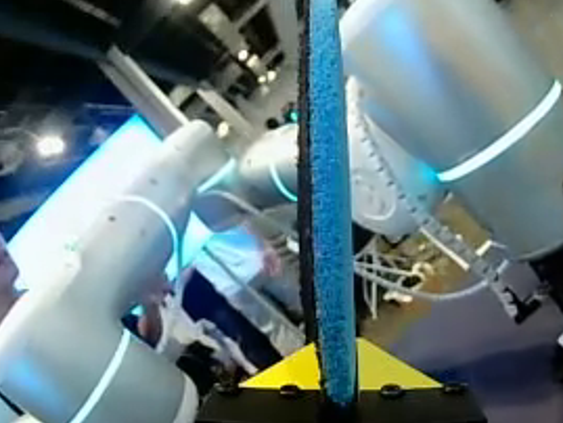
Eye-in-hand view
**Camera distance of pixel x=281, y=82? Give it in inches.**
Somewhere near 289.8 inches.

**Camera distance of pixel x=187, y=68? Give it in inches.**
Somewhere near 279.6 inches.

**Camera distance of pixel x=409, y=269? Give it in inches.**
Somewhere near 115.1 inches.

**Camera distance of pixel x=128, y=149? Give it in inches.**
Somewhere near 73.1 inches.

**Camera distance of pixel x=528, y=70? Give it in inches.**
Somewhere near 8.0 inches.

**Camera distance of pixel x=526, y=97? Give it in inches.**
Somewhere near 7.9 inches.

